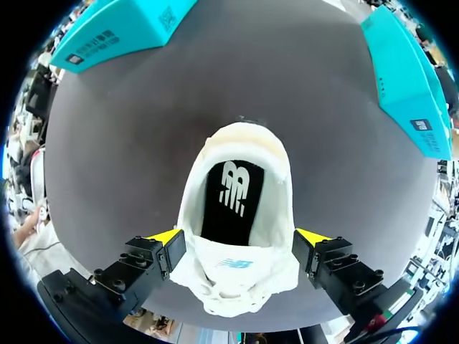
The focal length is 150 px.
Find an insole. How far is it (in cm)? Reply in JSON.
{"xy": [234, 182], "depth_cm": 15.5}
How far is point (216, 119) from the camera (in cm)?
18.4
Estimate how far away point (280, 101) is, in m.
0.180
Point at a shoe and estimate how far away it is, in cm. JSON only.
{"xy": [238, 208], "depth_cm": 16.1}
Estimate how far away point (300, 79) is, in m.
0.175
